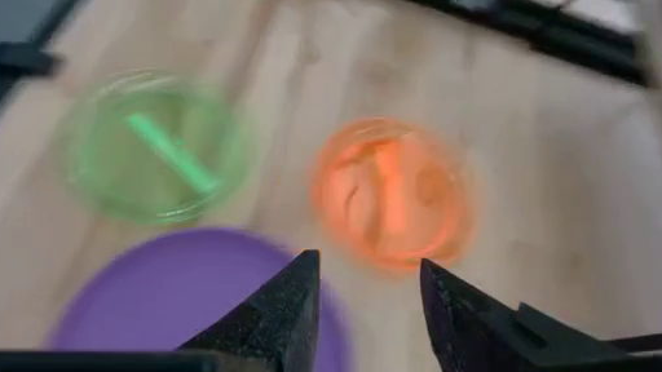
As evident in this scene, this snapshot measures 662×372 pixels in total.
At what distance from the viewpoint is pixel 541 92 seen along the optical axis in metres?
0.513

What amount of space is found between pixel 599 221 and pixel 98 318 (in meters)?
0.464

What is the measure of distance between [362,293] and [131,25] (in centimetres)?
33.8

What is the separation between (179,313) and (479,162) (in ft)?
1.042

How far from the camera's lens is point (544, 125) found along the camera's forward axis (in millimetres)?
485

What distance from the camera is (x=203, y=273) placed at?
11.84 inches

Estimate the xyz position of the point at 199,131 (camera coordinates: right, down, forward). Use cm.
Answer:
(-11.6, -4.8, 36.8)

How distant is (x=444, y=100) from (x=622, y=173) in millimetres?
222

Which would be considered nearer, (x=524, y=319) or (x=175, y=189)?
(x=524, y=319)

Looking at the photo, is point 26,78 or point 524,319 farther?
point 26,78

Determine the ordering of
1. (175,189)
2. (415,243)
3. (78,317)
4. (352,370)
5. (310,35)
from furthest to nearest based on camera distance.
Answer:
(310,35) > (415,243) > (175,189) > (352,370) > (78,317)

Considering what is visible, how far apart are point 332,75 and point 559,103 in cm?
28.2

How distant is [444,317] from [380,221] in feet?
0.932

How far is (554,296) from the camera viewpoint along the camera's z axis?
0.378 meters

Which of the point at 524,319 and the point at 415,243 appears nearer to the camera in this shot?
the point at 524,319

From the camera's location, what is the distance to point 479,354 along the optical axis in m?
0.072

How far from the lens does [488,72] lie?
0.506 meters

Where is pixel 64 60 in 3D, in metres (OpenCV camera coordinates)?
(-0.240, -0.113, 0.370)

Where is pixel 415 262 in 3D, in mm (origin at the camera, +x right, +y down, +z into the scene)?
(72, 66, 359)

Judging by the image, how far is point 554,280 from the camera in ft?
1.264

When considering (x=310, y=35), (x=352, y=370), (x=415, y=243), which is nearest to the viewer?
(x=352, y=370)

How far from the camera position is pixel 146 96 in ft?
1.221

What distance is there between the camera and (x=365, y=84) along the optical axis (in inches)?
17.58
